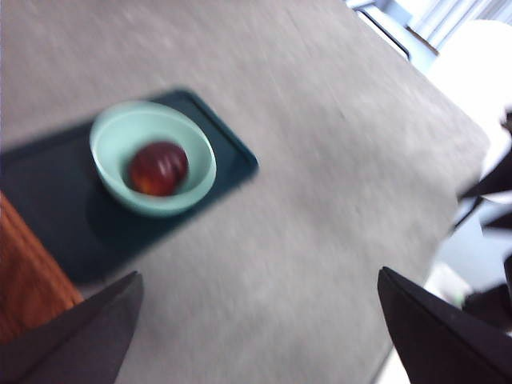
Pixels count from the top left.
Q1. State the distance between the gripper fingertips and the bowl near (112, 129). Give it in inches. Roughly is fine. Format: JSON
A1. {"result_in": 12}

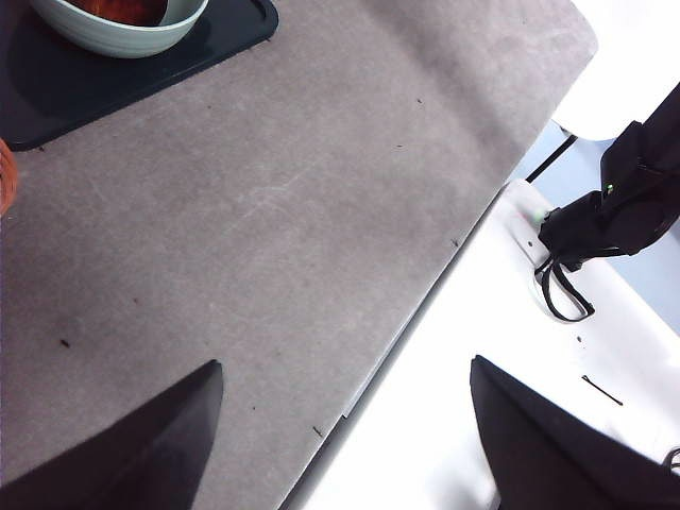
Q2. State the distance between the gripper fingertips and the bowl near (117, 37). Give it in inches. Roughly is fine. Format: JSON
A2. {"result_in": 11}

